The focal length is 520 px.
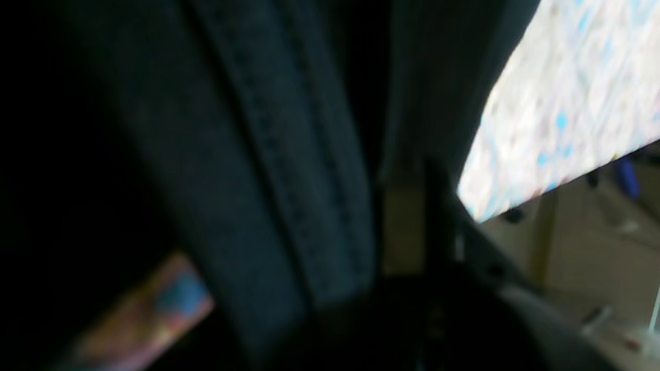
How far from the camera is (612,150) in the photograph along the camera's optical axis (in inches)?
17.26

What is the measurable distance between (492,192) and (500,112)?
4.9 cm

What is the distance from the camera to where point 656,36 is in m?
0.440

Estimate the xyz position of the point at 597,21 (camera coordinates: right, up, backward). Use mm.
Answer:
(190, 116, -353)

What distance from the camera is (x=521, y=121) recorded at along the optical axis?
31.3 cm

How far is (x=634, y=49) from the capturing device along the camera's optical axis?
41.4 cm

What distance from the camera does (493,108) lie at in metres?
0.286

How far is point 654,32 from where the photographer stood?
43.3 centimetres

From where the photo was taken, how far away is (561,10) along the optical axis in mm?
313

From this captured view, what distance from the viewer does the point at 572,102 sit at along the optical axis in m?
0.357

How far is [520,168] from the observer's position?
32.6 cm

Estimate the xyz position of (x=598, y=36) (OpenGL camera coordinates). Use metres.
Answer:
(0.194, 0.108, -0.360)

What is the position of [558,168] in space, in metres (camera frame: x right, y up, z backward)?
(0.172, 0.013, -0.371)
